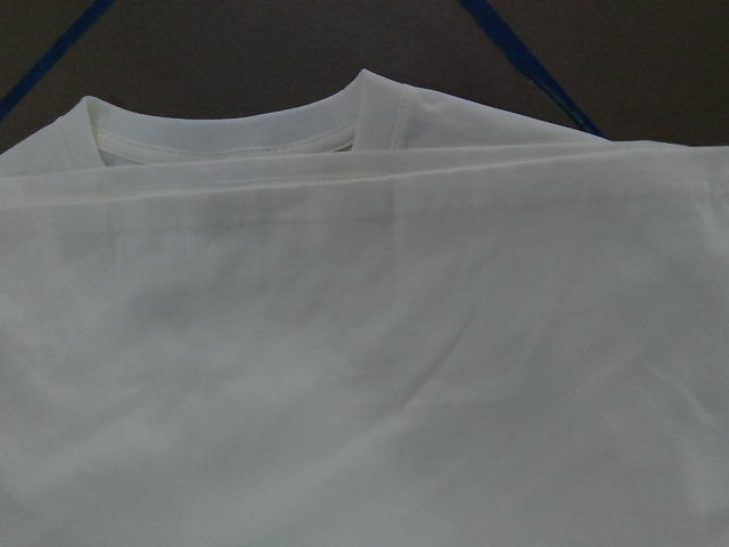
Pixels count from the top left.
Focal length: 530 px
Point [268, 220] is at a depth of 28.0 centimetres.
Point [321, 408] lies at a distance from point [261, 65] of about 18.6 centimetres.
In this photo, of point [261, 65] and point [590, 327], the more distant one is point [261, 65].
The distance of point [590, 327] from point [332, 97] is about 17.1 centimetres.
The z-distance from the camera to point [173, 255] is 29.3 centimetres.
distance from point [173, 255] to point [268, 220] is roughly 6.0 centimetres
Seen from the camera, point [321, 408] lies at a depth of 27.5 centimetres.
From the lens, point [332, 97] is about 27.4 centimetres away.
